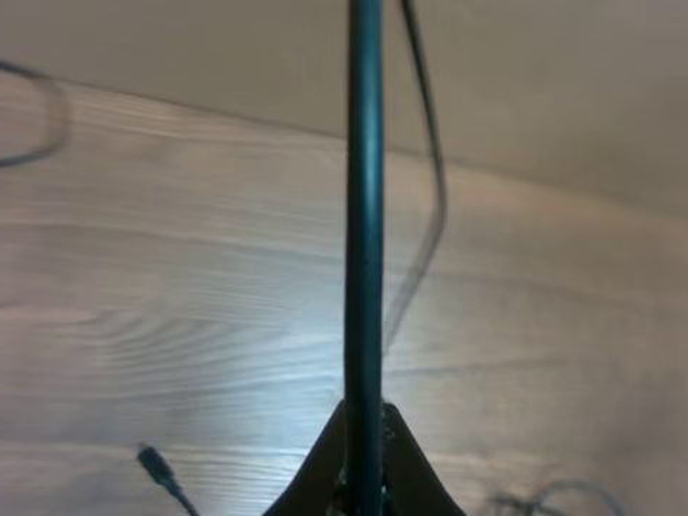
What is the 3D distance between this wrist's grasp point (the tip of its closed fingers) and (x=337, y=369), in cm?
42.4

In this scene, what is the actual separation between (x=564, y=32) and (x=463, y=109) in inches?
5.40

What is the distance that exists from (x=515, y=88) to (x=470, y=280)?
233mm

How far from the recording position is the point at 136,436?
0.447 m

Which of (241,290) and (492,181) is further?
(492,181)

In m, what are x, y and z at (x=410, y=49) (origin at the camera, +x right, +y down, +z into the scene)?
(0.067, -0.209, 0.462)

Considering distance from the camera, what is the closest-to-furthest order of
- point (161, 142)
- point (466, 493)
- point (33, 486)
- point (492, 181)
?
point (33, 486) < point (466, 493) < point (161, 142) < point (492, 181)

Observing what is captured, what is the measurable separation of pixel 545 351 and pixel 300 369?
0.313 meters

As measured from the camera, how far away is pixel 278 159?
57.6cm

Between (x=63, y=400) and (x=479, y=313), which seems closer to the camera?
(x=63, y=400)

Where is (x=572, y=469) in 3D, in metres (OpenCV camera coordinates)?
(0.274, 0.253, 0.538)

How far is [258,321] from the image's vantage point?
0.508 metres

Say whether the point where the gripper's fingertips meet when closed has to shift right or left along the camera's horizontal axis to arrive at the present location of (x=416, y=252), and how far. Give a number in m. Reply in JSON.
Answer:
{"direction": "right", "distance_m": 0.086}

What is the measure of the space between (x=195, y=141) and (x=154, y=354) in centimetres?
24.9

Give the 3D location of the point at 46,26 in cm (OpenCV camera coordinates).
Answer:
(-29.3, -22.9, 47.5)

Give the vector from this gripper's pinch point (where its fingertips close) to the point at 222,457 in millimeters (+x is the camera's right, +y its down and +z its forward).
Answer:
(-122, 160, 363)

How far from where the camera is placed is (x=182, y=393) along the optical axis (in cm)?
46.8

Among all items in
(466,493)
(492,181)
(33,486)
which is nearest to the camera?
(33,486)

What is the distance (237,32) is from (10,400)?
40.1 cm

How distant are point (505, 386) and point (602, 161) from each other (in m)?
0.332

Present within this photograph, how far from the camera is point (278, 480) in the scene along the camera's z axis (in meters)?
0.462

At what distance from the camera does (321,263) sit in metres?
0.546

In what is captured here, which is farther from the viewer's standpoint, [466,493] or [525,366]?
[525,366]

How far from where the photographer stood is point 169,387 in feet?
1.533

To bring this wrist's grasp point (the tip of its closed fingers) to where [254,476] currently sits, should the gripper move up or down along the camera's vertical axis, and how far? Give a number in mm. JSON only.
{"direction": "down", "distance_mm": 180}

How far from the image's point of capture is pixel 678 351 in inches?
24.84

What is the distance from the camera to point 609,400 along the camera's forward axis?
1.901 feet
